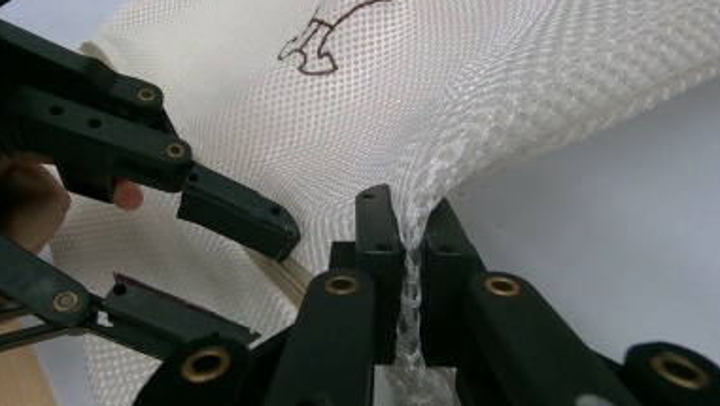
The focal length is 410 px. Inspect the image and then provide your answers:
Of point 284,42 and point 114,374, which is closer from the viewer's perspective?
point 114,374

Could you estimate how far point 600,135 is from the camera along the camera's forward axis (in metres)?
0.19

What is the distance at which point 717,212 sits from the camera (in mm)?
162

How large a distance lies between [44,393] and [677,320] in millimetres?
268

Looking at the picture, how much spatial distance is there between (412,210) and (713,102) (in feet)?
0.59

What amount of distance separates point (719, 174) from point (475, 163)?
140 millimetres

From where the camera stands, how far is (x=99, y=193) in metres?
0.16

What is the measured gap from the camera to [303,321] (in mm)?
63

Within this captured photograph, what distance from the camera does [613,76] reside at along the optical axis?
0.332 ft

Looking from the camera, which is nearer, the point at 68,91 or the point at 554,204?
the point at 68,91

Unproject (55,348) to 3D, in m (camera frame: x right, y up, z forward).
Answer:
(-0.149, -0.071, 0.200)

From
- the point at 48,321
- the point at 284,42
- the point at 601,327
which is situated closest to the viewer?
the point at 48,321

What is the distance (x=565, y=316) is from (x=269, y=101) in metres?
0.17

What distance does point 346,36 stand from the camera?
21.5cm

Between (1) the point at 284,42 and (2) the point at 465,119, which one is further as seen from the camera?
(1) the point at 284,42

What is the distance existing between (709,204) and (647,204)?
2.2 cm

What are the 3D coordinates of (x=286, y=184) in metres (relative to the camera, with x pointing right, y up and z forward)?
(-0.034, 0.009, 0.191)

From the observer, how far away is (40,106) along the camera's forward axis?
118mm

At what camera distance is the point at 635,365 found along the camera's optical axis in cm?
5.6

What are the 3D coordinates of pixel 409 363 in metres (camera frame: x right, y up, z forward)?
(0.011, -0.034, 0.088)

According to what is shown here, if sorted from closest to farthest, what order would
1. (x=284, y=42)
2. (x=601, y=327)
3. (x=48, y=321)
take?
(x=48, y=321) → (x=601, y=327) → (x=284, y=42)

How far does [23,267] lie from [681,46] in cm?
20.0

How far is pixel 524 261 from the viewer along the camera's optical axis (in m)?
0.17
